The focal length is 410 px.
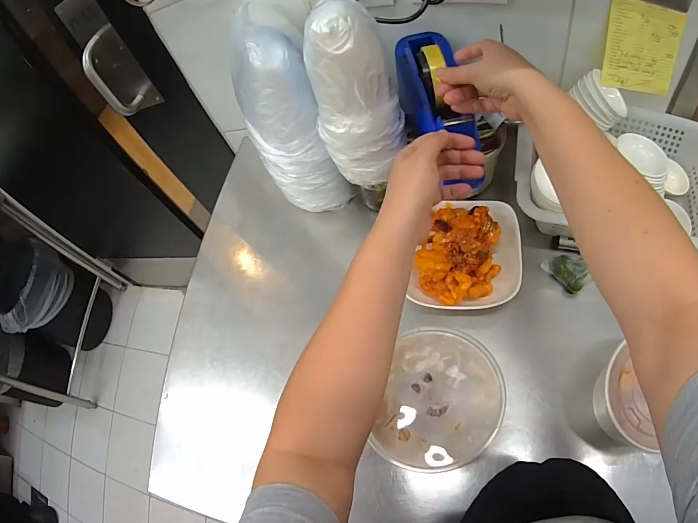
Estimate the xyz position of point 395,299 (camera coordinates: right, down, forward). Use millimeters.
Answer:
(37, 31, 326)

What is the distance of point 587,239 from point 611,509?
0.191 meters

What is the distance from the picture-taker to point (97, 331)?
1.697m

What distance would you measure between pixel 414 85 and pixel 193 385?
1.639 ft

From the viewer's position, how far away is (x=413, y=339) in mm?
415

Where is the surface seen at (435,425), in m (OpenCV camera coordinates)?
(0.080, 0.156, 0.364)

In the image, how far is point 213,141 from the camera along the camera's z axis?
79.1 cm

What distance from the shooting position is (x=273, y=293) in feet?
1.910

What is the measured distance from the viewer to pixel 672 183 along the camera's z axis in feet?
1.554

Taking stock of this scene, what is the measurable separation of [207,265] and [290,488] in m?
0.455

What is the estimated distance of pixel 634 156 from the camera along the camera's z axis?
1.289 ft

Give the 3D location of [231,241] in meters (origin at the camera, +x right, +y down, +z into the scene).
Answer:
(-0.188, -0.034, 0.637)

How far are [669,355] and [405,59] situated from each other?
43.3 cm

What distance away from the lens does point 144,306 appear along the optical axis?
5.664 feet

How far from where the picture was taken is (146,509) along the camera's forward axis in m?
1.351

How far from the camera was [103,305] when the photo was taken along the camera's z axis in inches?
67.79
